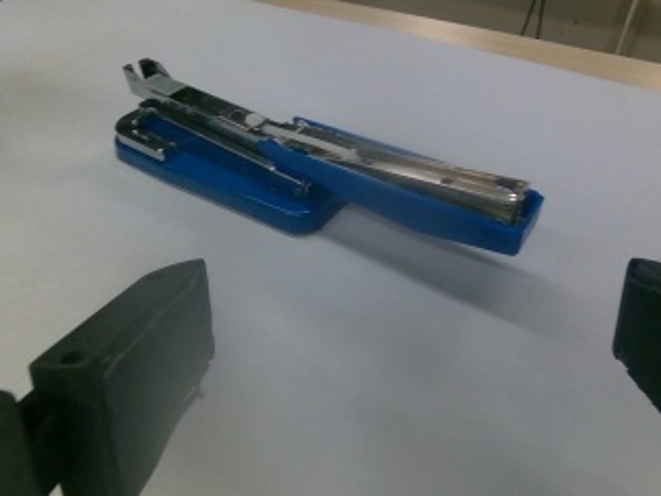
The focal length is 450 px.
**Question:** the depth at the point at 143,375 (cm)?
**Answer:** It's roughly 6.8 cm from the lens.

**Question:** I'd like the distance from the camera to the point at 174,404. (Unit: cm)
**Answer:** 7.7 cm or so.

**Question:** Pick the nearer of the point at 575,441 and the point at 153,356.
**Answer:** That's the point at 153,356.

